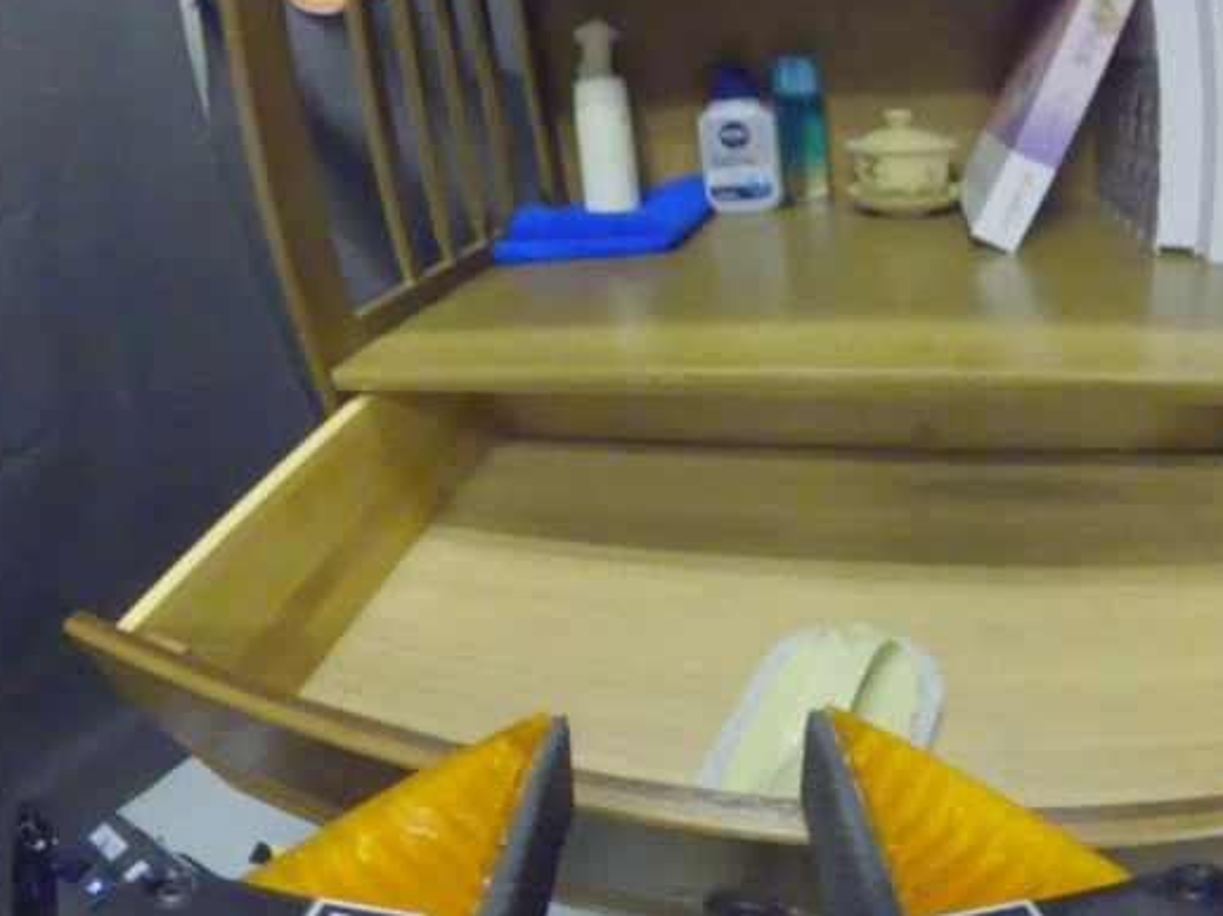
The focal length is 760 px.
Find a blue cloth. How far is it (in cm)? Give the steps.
Pixel: (552, 235)
Edges: (496, 246), (707, 207)
Span in the image = √((707 - 496)² + (246 - 207)²) = 215 px
Actual span ≈ 15.8 cm
Distance = focal length × actual span / span in the image = 760 × 15.8 / 215 = 55.9 cm
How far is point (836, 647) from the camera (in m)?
0.269
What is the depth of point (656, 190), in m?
0.616
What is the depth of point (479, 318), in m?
0.420
